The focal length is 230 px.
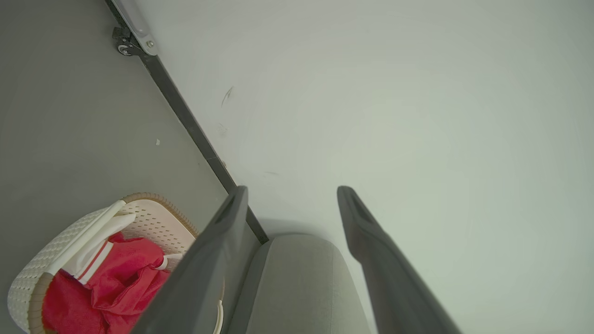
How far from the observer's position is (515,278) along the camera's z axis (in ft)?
2.484

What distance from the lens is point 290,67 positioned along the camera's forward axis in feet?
1.700

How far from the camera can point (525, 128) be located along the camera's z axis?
1.597ft

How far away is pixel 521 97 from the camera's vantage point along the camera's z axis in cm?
45.5

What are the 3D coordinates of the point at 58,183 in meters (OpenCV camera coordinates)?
(-0.399, 0.036, 0.356)

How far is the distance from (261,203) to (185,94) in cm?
41.6

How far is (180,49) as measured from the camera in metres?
0.533

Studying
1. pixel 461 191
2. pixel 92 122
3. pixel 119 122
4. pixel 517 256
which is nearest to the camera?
pixel 92 122

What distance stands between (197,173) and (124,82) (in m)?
0.291

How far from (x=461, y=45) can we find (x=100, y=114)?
73.6 cm

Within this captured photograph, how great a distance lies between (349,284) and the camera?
652 mm

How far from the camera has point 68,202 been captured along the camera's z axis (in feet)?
1.199

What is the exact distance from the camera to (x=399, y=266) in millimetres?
65

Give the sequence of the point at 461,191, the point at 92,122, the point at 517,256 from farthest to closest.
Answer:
the point at 517,256
the point at 461,191
the point at 92,122

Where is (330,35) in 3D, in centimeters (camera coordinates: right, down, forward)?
(7.0, -26.6, 46.7)

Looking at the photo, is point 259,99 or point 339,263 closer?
point 259,99

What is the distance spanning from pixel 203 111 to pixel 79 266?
0.439 metres

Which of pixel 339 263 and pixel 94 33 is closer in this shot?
pixel 94 33

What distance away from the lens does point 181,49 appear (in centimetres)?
53.3

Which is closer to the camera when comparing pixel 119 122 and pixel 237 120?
pixel 119 122

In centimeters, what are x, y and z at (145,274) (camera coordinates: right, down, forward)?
(-25.6, 19.2, 37.4)

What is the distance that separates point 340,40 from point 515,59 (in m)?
0.348

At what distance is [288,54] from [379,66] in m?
0.200
